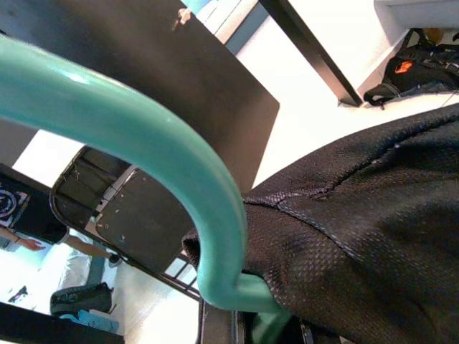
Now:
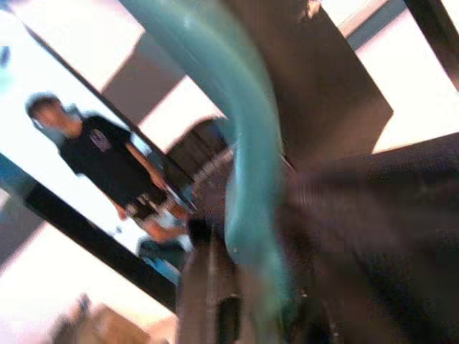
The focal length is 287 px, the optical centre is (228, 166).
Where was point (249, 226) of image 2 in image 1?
moved
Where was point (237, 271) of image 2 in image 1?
on the gripper
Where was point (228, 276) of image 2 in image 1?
on the gripper
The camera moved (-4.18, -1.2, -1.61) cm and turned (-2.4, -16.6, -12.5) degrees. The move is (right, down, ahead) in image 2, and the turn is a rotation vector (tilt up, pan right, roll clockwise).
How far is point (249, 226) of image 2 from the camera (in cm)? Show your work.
Same point in image 1: it moved, so can't triangulate
Estimated depth ≈ 6.9 cm
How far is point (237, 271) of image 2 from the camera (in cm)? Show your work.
Same point in image 1: it moves with the camera, so can't triangulate
Estimated depth ≈ 6.9 cm
